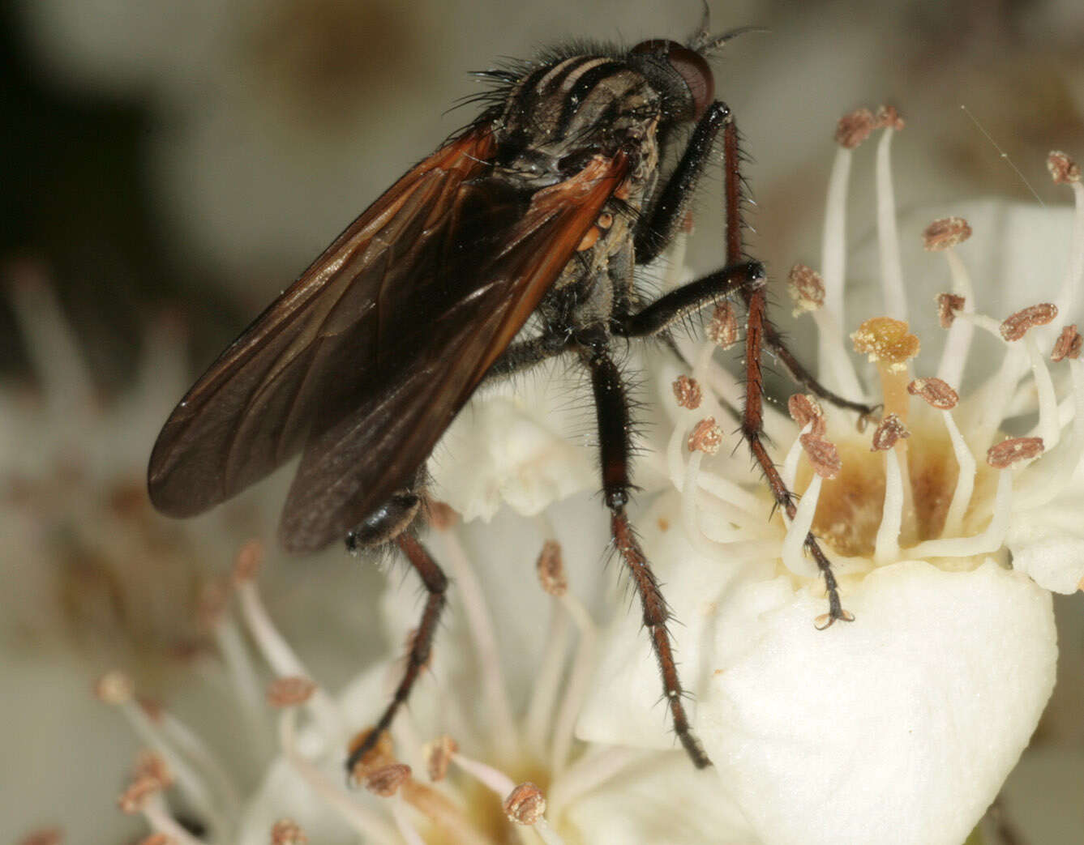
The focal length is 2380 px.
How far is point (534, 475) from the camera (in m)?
0.04
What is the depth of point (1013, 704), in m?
0.04
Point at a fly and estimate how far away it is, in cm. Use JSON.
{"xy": [473, 307], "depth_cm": 3.8}
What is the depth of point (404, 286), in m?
0.04
